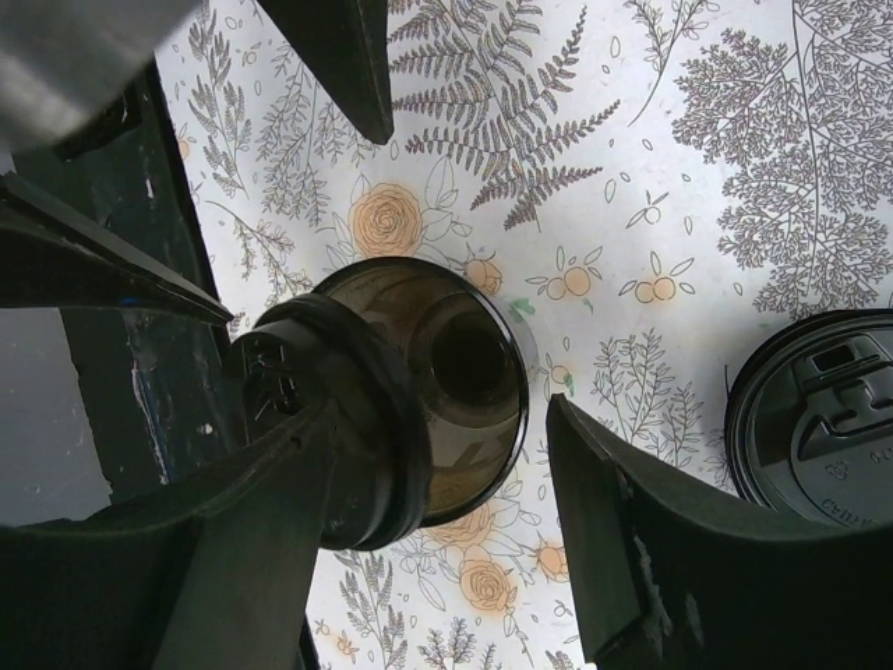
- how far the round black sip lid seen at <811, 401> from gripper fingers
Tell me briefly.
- 0.135 m, roughly.
